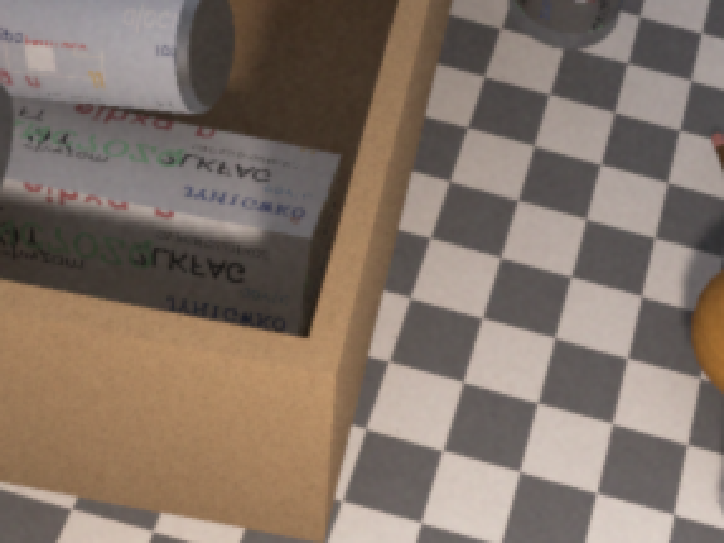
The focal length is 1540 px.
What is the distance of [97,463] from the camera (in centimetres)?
72.6

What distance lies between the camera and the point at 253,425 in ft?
2.171

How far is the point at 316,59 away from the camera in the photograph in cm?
90.8

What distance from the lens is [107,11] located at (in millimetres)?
738

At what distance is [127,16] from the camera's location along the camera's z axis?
735mm
